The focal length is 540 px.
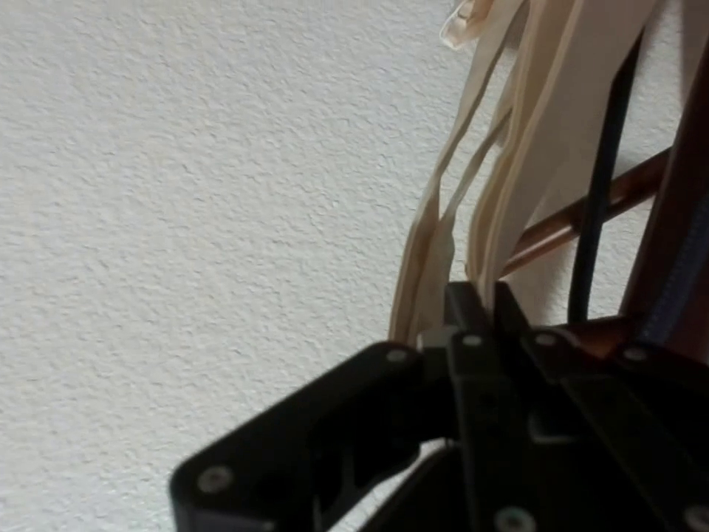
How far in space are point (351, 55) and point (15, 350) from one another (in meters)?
0.37

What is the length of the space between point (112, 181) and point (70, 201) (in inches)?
1.37

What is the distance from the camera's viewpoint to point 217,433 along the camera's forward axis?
419mm

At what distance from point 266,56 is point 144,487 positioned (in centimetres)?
36.7

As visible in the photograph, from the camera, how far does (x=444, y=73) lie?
1.663ft

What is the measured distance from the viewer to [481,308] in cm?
15.0

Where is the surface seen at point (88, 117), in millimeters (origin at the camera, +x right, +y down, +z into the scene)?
(-217, -122, 457)

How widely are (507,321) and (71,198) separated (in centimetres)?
40.6

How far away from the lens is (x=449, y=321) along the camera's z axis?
0.15m

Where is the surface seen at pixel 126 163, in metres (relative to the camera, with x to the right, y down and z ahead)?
(-0.185, -0.083, 0.453)

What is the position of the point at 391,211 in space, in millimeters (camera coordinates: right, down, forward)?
(33, -48, 473)

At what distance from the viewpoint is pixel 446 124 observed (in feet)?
1.63

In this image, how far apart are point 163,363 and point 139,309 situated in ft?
0.15

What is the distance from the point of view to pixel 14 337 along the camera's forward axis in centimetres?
42.1

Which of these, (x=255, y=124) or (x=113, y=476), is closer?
(x=113, y=476)

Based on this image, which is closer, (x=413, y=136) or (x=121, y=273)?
(x=121, y=273)

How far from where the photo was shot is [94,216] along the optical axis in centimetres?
44.2

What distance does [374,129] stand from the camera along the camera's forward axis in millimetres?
486

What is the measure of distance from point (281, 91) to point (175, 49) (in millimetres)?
96

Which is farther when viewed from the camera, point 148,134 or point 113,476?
point 148,134

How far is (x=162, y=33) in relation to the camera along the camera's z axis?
0.48m
